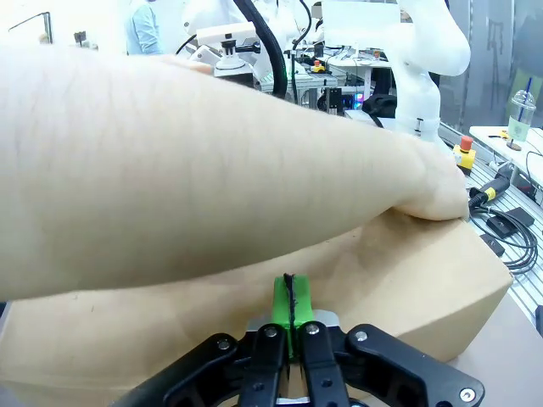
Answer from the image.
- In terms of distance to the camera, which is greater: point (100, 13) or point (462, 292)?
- Point (100, 13) is the more distant one.
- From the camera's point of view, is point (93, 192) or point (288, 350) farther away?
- That would be point (288, 350).
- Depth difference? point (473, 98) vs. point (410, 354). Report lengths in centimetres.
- 259.8 cm.
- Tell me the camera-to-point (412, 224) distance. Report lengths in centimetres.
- Close to 21.4 cm.
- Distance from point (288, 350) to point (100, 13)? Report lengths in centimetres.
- That's roughly 335.5 cm.
